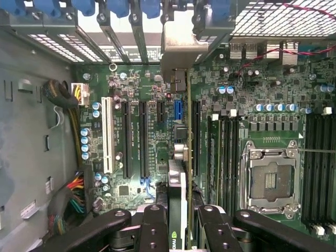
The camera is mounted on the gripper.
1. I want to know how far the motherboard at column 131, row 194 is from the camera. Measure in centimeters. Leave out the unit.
25.1
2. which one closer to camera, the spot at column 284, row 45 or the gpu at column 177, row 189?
gpu at column 177, row 189
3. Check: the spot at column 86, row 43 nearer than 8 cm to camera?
No.
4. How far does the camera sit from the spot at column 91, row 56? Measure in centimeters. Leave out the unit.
20.2
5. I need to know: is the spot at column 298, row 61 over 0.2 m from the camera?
Yes.
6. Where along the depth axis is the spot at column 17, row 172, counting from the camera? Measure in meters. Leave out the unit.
0.146
